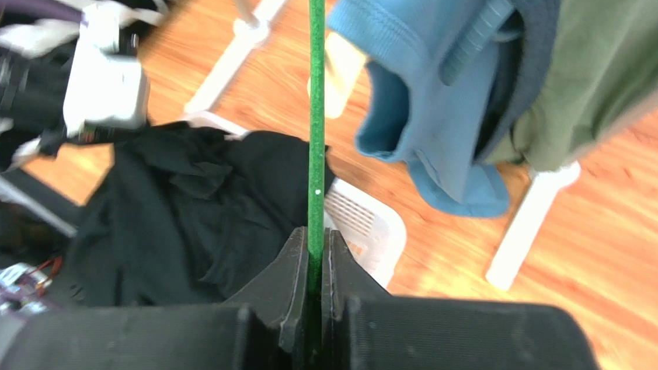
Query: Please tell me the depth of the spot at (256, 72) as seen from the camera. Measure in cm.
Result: 65.1 cm.
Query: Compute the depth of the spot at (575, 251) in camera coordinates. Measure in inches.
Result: 20.2 in.
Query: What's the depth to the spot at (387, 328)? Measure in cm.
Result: 3.3 cm.
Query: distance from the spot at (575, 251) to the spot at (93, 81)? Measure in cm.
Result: 58.4 cm.
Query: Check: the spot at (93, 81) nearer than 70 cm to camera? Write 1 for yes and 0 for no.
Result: 1
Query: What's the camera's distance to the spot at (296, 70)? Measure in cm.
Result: 64.4 cm.
